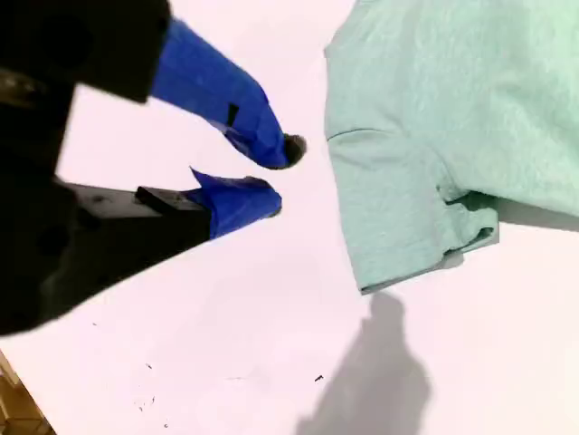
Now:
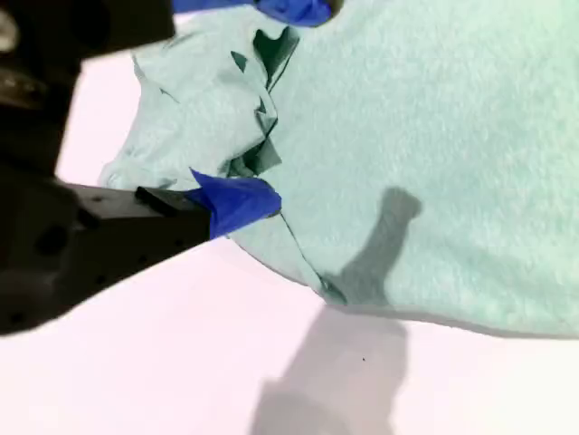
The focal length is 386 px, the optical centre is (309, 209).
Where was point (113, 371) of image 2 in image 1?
[294, 270]
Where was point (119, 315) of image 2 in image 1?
[297, 218]
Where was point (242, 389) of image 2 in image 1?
[476, 306]
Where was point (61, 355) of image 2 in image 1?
[228, 251]
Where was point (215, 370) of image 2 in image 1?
[433, 282]
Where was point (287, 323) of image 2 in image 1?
[549, 242]
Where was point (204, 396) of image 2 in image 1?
[417, 307]
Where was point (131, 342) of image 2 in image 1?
[314, 244]
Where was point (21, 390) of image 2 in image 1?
[185, 278]
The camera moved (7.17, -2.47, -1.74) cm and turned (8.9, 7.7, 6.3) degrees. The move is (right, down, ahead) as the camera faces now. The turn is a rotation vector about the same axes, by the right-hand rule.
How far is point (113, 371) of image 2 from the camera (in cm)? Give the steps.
Same point in image 1: (294, 270)
Lens distortion: too large to triangulate
Depth: about 20.3 cm
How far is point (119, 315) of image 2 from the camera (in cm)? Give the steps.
Same point in image 1: (297, 218)
Lens distortion: too large to triangulate
Depth: about 21.5 cm
